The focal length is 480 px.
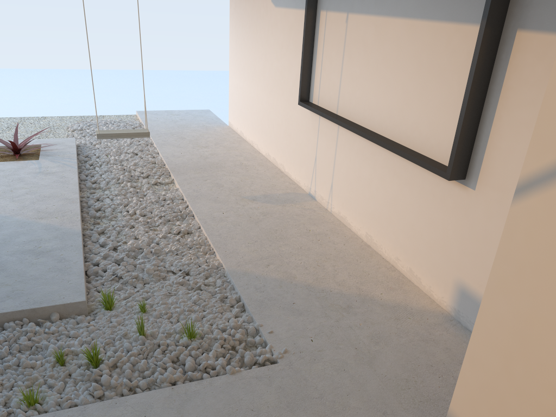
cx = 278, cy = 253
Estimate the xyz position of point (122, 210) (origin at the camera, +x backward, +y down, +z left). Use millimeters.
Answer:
(-3833, -347, 1239)

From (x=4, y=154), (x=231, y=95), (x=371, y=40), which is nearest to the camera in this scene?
(x=371, y=40)

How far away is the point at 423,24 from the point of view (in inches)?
103

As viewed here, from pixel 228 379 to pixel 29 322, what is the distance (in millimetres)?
1129

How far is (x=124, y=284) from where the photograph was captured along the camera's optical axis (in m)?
2.86

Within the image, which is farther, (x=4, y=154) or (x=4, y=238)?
(x=4, y=154)

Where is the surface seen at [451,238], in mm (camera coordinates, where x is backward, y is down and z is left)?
(-2638, -84, -955)

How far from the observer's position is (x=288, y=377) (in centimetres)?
219

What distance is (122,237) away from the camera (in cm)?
346

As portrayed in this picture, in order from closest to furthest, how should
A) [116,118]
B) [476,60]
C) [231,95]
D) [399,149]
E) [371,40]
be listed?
[476,60] < [399,149] < [371,40] < [231,95] < [116,118]

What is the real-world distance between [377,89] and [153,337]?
6.76 ft

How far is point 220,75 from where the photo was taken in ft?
50.1

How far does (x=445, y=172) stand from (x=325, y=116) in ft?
4.56

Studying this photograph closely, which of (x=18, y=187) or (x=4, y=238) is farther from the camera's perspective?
(x=18, y=187)

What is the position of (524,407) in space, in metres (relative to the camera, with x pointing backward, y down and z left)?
(-1.26, 0.40, -0.65)

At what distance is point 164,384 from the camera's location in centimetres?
211

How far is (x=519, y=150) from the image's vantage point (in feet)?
7.06

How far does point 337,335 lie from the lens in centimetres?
249

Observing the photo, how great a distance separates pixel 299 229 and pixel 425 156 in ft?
3.88

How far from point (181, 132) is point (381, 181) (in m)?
3.50

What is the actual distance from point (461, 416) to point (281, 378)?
886 mm

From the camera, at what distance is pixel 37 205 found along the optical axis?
359 cm

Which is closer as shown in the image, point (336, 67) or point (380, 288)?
point (380, 288)
